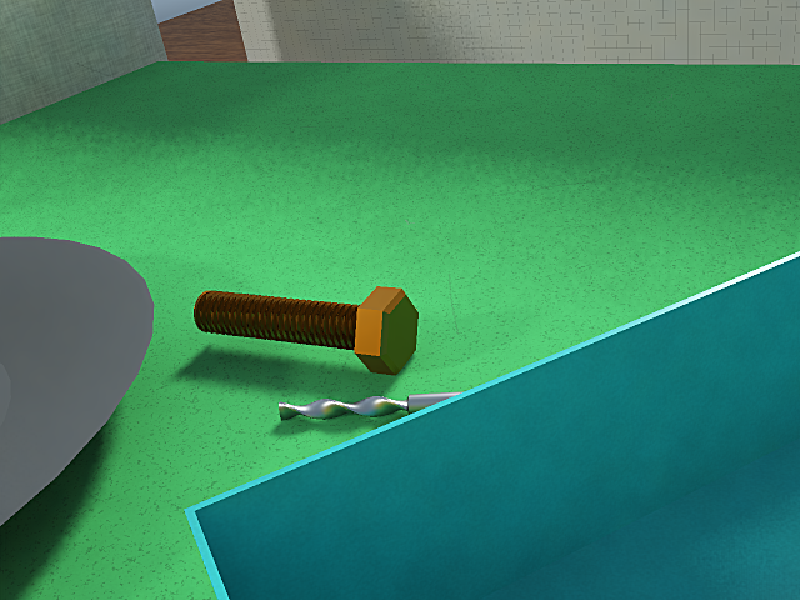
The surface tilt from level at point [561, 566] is 1°.
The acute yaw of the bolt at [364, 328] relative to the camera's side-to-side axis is 25°.
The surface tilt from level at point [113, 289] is 22°.
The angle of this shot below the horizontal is 29°.
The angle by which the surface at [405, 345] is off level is 90°.
